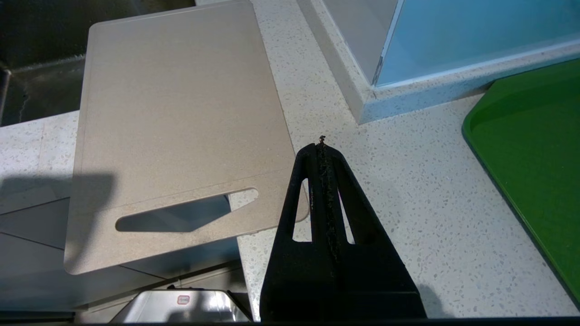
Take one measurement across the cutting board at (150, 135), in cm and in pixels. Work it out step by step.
True span ≈ 26.3 cm
Endpoints: (76, 151), (281, 107)
Span in pixels = √((281 - 76)² + (151 - 107)²) = 210 px
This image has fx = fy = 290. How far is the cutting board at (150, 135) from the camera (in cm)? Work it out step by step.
Depth = focal length × true span / span in pixels = 290 × 26.3 / 210 = 36.3 cm
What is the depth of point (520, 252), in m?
0.298
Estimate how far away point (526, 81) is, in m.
0.364
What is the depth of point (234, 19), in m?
0.469
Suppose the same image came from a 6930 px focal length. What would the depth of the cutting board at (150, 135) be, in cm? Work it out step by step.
Depth = focal length × true span / span in pixels = 6930 × 26.3 / 210 = 867.9 cm
